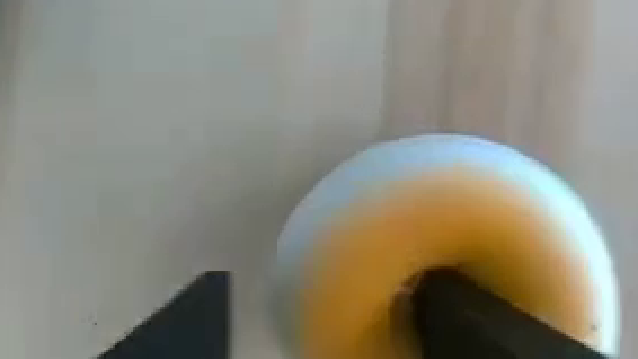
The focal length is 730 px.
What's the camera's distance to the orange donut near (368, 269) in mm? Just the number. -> 92
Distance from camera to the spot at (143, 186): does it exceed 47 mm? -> yes
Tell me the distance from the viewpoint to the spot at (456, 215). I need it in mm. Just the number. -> 92
